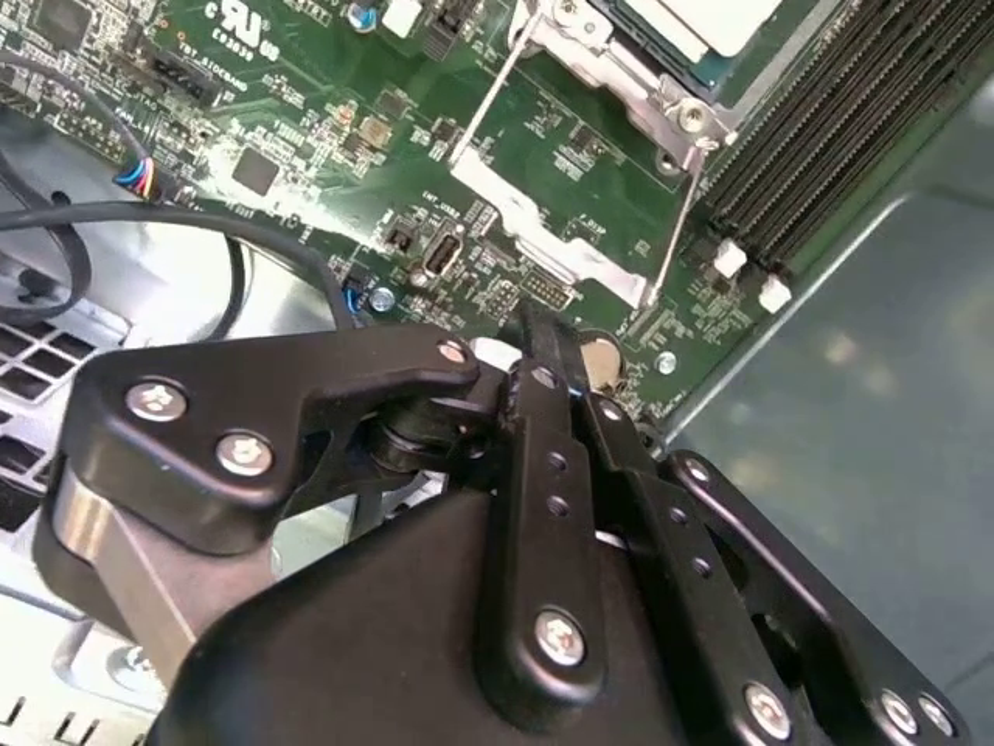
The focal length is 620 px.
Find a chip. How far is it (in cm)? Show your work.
Pixel: (257, 171)
Endpoints: (238, 162), (272, 181)
Size in pixels = √((272 − 238)² + (181 − 162)²) = 39 px
Real size ≈ 1.1 cm
Distance = focal length × real size ÷ size in pixels = 620 × 1.1 ÷ 39 = 17.5 cm
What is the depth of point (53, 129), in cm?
17.5
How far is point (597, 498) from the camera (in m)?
0.107
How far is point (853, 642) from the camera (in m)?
0.088
